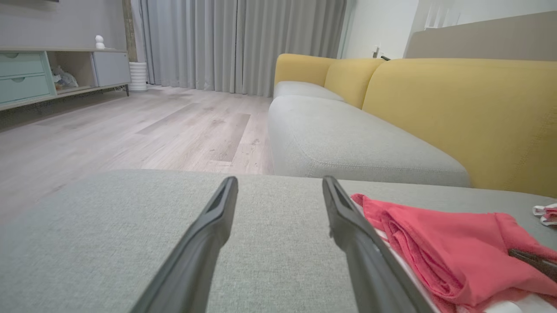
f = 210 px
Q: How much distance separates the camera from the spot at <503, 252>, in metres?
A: Around 0.213 metres.
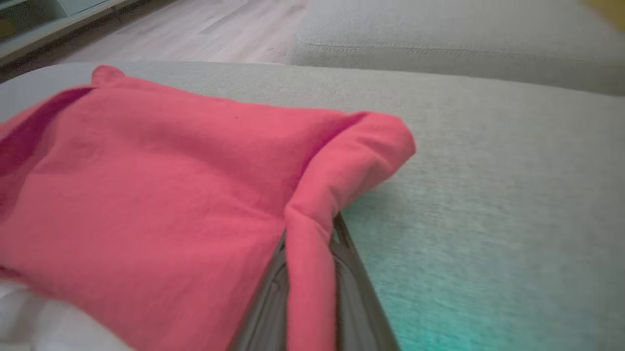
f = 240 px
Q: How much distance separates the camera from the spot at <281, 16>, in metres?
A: Around 1.479 metres.
